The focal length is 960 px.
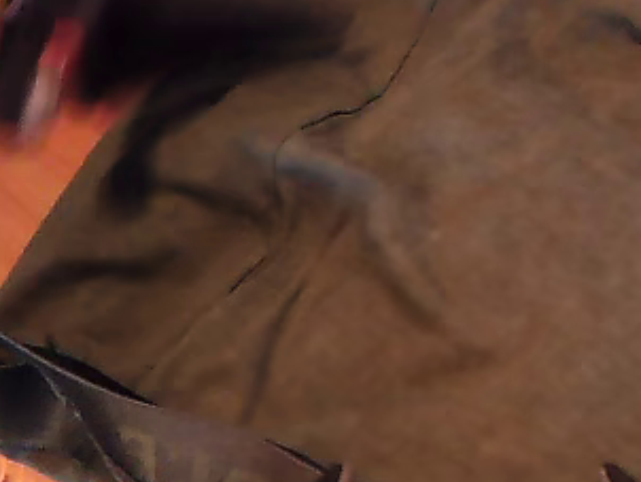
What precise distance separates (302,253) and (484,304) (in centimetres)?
6.8

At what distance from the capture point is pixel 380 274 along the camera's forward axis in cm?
29.1

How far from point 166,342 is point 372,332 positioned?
0.075 m

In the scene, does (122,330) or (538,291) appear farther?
(122,330)

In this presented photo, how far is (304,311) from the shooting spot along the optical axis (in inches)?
11.89

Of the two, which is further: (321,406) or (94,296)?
(94,296)

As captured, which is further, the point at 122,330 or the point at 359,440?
the point at 122,330

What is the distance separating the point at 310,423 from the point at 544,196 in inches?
3.75

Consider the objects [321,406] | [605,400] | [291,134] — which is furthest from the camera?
[291,134]

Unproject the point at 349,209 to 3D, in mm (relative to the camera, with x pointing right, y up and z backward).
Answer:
(9, 10, -306)

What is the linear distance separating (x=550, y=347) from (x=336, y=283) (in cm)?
7.5

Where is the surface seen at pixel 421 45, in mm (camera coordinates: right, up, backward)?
(34, 66, -327)

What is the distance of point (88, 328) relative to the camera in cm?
33.7

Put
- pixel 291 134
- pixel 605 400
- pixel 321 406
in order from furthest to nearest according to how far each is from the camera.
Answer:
1. pixel 291 134
2. pixel 321 406
3. pixel 605 400

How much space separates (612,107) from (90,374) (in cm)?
18.7

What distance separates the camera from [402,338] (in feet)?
0.916

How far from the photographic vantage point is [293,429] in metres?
0.285

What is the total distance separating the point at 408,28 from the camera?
13.02 inches

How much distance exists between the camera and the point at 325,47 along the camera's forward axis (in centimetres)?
33.7

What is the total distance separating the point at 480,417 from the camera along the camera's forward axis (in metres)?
0.257

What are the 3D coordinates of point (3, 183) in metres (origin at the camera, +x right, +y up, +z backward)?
(-0.127, 0.023, -0.418)

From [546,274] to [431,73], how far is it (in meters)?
0.087

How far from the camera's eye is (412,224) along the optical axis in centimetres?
29.2
